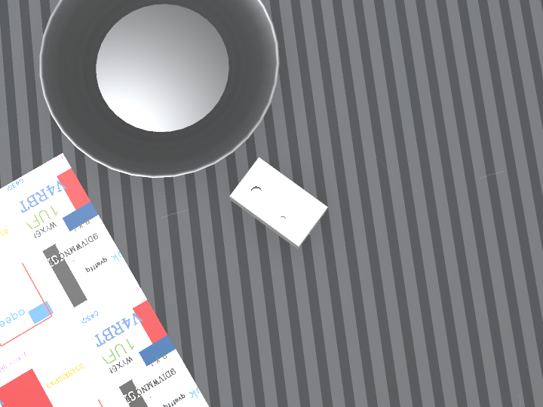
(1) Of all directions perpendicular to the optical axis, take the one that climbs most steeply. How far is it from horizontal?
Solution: 9°.
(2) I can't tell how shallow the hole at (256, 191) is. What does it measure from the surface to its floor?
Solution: 1.0 cm.
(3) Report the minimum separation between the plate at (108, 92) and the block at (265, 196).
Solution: 1.6 cm.
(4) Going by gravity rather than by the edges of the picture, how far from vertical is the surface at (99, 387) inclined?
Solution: 90°.
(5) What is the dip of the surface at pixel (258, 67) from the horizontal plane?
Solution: 29°.
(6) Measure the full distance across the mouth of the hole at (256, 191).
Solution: 0.9 cm.
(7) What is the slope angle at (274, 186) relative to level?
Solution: 0°.
